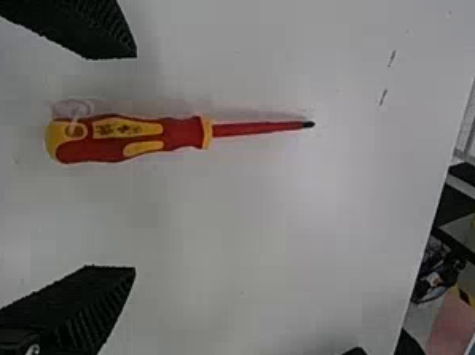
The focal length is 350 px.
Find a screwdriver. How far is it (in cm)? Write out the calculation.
Location: (184, 132)
Endpoints: (46, 140), (284, 131)
Apparent size = √((284 − 46)² + (140 − 131)²) = 238 px
Physical size ≈ 16.9 cm
Depth = focal length × physical size ÷ apparent size = 350 × 16.9 ÷ 238 = 24.9 cm
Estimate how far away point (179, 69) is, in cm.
23.7
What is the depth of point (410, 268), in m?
0.525
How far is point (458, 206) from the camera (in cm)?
210.6
